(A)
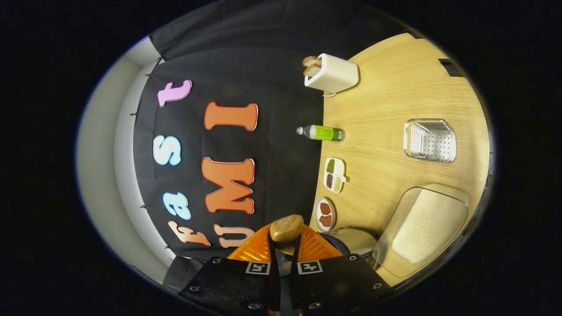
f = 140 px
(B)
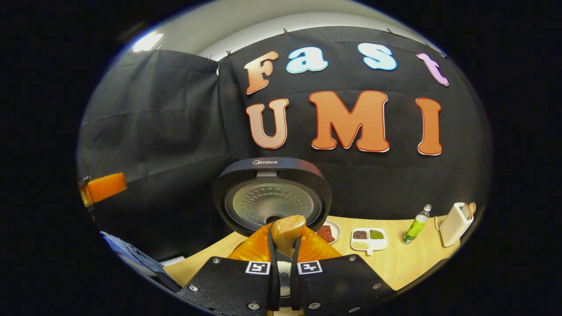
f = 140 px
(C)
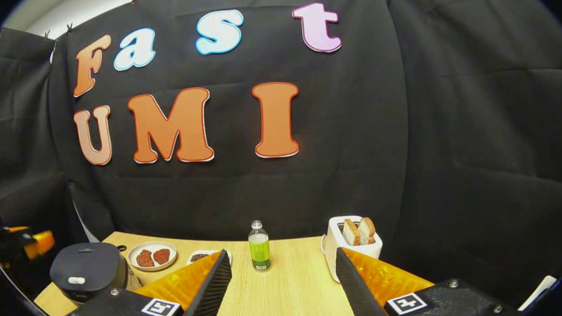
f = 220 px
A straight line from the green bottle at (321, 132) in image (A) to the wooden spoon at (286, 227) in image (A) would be forty-eight centimetres long.
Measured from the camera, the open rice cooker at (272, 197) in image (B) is twenty-five centimetres away.
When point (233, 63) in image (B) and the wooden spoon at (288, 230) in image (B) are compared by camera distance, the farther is point (233, 63) in image (B).
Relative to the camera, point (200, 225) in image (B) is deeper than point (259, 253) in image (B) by sixty-five centimetres.
